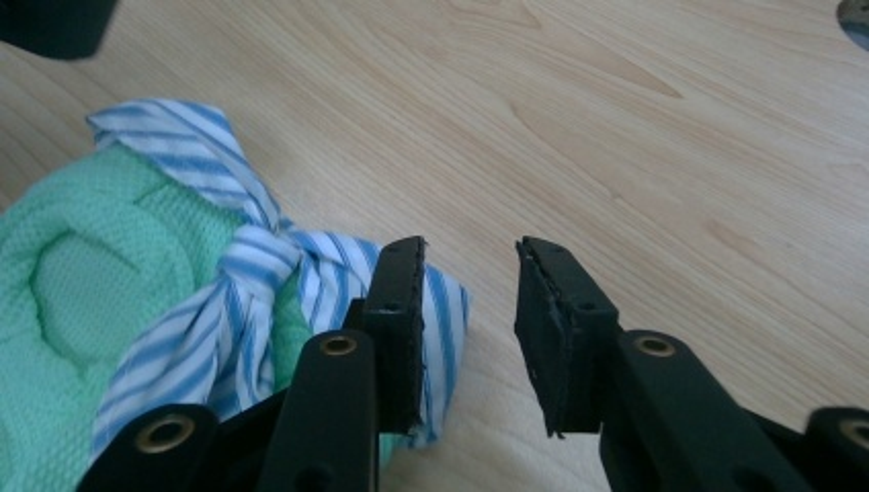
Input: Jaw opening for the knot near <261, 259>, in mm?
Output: 21 millimeters
